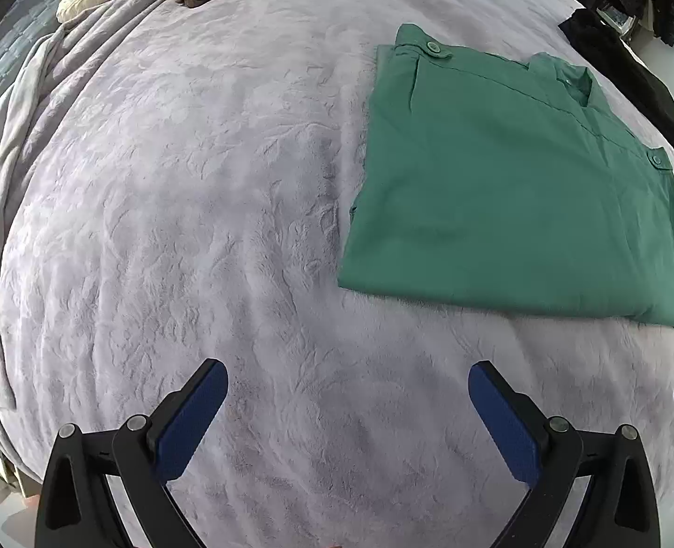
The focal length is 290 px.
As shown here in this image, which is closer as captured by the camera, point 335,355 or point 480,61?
point 335,355

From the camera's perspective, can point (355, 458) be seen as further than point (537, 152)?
No

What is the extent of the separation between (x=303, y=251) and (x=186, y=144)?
0.171 m

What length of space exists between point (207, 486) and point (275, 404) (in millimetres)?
95

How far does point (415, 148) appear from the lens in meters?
0.216

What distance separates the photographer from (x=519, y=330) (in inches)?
7.61

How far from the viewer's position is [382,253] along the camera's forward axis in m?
0.193

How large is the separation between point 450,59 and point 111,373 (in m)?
0.461

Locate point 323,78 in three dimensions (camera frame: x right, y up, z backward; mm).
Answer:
(-16, 201, -248)

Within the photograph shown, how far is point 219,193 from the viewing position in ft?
0.728

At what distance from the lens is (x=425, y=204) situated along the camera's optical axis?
0.203 m

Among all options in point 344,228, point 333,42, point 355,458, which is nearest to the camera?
point 355,458

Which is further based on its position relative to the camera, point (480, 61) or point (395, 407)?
point (480, 61)

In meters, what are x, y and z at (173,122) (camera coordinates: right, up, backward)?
(-0.182, 0.166, -0.249)

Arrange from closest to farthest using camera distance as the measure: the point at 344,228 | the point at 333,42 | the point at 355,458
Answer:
the point at 355,458
the point at 344,228
the point at 333,42

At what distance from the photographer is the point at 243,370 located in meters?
0.185

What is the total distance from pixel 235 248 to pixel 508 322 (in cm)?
21.7

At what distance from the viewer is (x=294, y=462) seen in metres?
0.167

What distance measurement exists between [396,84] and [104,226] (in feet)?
1.051

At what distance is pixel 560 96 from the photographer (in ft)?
0.788

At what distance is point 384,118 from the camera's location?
0.224 metres

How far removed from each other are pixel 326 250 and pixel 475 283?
0.110 m

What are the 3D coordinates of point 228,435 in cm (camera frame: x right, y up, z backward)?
(-7.8, -11.5, -17.3)
